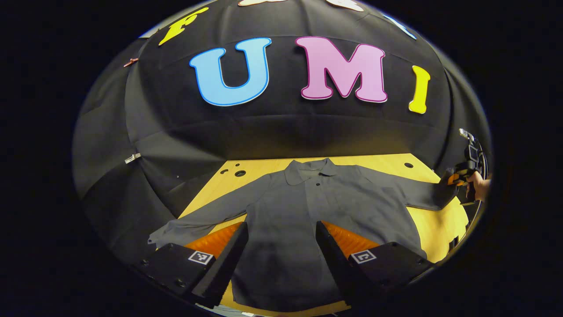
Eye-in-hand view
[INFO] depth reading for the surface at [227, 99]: 46.3 cm
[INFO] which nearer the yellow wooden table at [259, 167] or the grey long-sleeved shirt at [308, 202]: The grey long-sleeved shirt
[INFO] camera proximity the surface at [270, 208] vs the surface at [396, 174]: The surface at [270, 208]
